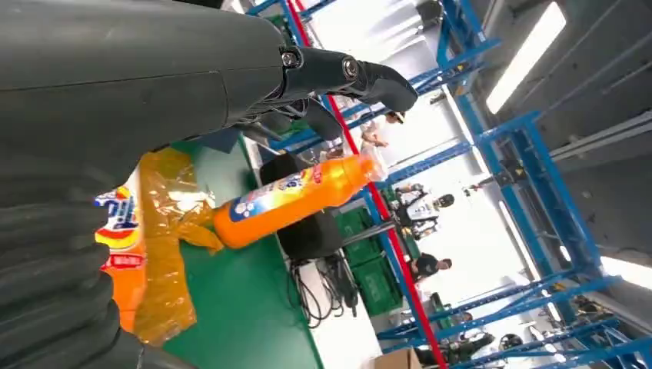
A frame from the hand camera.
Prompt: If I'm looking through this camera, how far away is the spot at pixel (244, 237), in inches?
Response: I'd estimate 21.0 in.

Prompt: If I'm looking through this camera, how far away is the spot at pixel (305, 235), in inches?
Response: I'd estimate 29.5 in.

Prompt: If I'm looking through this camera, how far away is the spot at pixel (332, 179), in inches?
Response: I'd estimate 20.0 in.

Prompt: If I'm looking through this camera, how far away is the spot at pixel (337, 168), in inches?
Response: I'd estimate 20.3 in.

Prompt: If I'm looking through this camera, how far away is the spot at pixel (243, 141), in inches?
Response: I'd estimate 32.1 in.

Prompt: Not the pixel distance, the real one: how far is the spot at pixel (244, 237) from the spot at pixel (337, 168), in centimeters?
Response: Somewhere around 18.6 cm.

